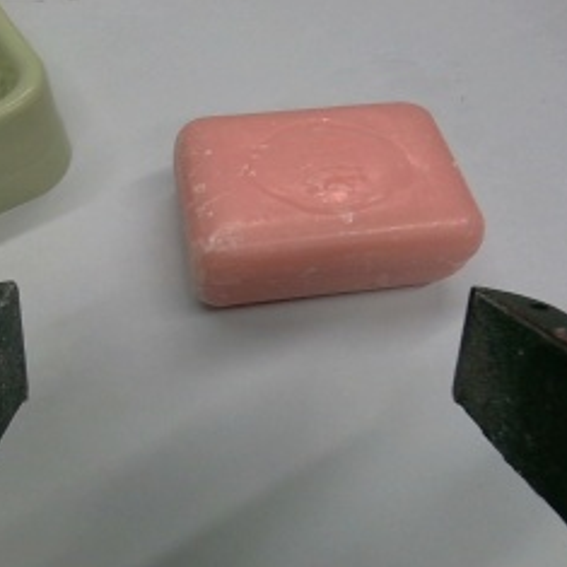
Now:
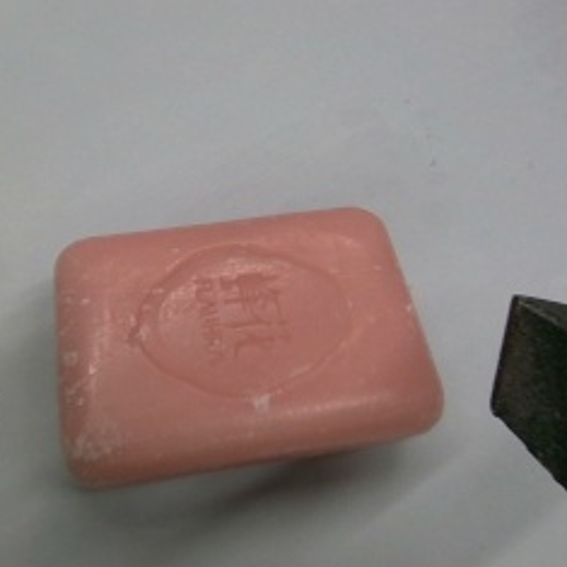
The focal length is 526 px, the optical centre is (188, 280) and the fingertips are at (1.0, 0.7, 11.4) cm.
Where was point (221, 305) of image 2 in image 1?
[312, 157]
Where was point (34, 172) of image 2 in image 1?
[138, 99]
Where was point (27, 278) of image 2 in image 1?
[137, 172]
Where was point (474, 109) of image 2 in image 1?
[494, 61]
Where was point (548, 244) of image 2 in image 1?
[561, 155]
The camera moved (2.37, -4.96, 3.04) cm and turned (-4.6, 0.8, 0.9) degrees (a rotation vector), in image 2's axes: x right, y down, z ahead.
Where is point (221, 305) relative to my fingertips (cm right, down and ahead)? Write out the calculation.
Same point in image 1: (312, 157)
Lens distortion: small
With the camera's turn undone = (312, 157) rotated by (4.6, -0.8, -0.9) degrees = (305, 110)
Shift in y = 110 - 305 = -195 px
Pixels from centre = 110 - 280 = -170 px
Depth = (focal length · move down - pixels from centre · move ahead) / shift = (526 · (-4.96) - (-170) · 3.04) / (-195) = (-2608.96 - (-516.8)) / (-195) = -2092.16 / (-195) = 10.7 cm
Right of the camera = (x - centre x) · depth / focal length = (221 - 188) · 10.7 / 526 = 0.7 cm
Down from the camera = (y - centre y) · depth / focal length = (305 - 280) · 10.7 / 526 = 0.5 cm
Offset = (right, down, depth) - fingertips = (0.7, 0.5, 10.7) - (1.0, 0.7, 11.4) = (-0.3, -0.2, -0.7) cm
Is that point where the fingertips would close? yes
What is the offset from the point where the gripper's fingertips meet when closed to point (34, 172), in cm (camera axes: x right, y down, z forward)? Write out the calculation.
Same point in image 1: (138, 99)
Lens distortion: small
With the camera's turn undone = (138, 99) rotated by (4.6, -0.8, -0.9) degrees = (126, 51)
Shift in y = 51 - 172 = -121 px
Pixels from centre = 51 - 280 = -229 px
Depth = (focal length · move down - pixels from centre · move ahead) / shift = (526 · (-4.96) - (-229) · 3.04) / (-121) = (-2608.96 - (-696.16)) / (-121) = -1912.8 / (-121) = 15.8 cm
Right of the camera = (x - centre x) · depth / focal length = (34 - 188) · 15.8 / 526 = -4.6 cm
Down from the camera = (y - centre y) · depth / focal length = (172 - 280) · 15.8 / 526 = -3.2 cm
Offset = (right, down, depth) - fingertips = (-4.6, -3.2, 15.8) - (1.0, 0.7, 11.4) = (-5.6, -3.9, 4.4) cm
Is that point where the fingertips would close? no
